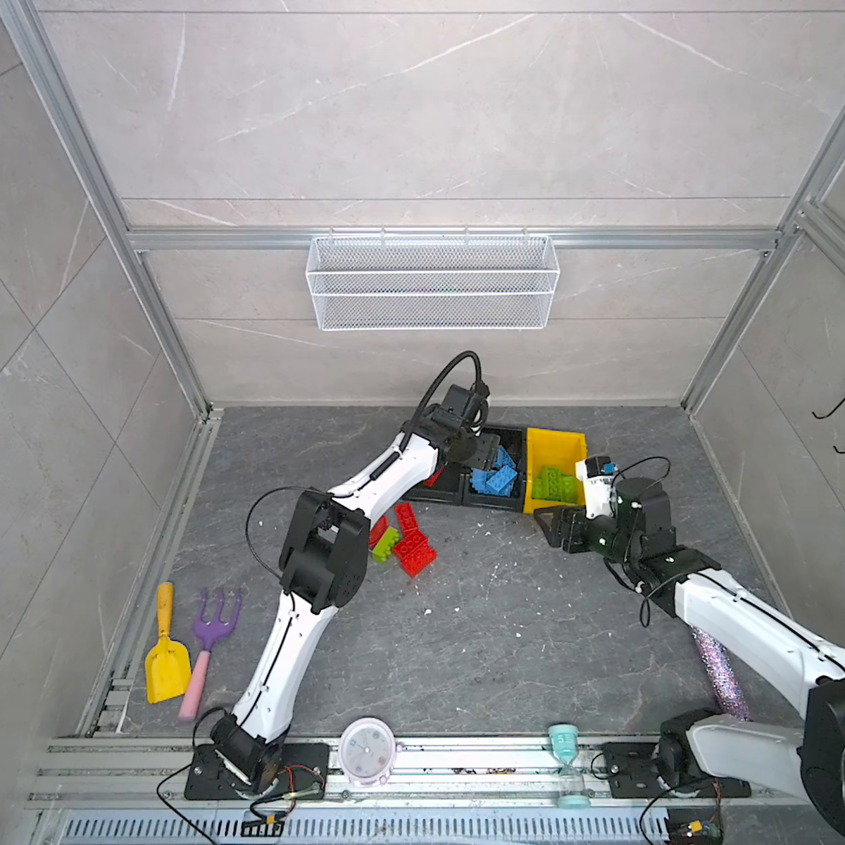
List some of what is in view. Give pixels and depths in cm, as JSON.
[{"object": "green lego beside arch", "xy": [389, 540], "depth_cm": 97.1}, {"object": "white wire mesh basket", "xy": [348, 279], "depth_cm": 91.9}]
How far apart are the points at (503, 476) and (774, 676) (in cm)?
60.3
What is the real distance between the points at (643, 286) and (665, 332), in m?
0.14
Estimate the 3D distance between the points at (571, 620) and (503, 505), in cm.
24.2
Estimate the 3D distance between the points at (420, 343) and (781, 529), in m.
0.81
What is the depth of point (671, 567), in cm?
62.3
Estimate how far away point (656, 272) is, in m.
1.00
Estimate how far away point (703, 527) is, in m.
1.03
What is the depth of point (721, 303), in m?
1.07
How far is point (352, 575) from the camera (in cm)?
61.2
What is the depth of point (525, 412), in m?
1.22
